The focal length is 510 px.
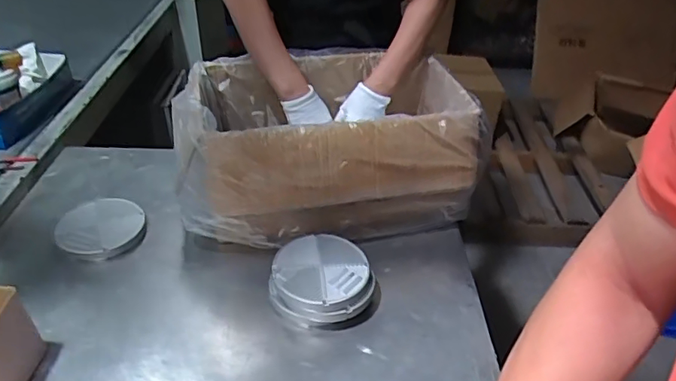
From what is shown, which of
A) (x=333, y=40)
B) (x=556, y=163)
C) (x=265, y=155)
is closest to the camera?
(x=265, y=155)

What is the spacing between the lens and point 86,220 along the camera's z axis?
82.4 cm

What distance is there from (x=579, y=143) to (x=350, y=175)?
1542 millimetres

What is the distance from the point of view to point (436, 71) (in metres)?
0.941

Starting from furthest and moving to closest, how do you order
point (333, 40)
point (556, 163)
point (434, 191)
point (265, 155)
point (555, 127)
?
point (555, 127) → point (556, 163) → point (333, 40) → point (434, 191) → point (265, 155)

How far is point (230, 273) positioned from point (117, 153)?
1.174 feet

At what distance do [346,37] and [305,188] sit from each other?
1.313ft

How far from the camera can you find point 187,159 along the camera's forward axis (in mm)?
732

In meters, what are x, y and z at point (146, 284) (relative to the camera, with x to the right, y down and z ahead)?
(-0.287, 0.140, 0.769)

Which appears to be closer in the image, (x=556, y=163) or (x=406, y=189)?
(x=406, y=189)

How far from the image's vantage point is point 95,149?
97.2 centimetres

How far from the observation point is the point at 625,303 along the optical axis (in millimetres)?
393

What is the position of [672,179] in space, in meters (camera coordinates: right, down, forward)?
(0.202, -0.007, 0.310)

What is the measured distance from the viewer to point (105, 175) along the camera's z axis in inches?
36.17

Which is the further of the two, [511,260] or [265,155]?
[511,260]

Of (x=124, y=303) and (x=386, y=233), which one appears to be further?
(x=386, y=233)

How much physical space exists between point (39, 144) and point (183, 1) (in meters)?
0.626

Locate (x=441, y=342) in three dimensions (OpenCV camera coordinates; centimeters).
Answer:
(14.2, 20.8, 70.3)

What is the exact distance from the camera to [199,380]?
0.646 meters

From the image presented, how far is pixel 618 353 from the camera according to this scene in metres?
0.388

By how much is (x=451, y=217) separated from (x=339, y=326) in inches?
11.33

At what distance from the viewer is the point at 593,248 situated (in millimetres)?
400

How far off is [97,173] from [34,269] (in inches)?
8.62
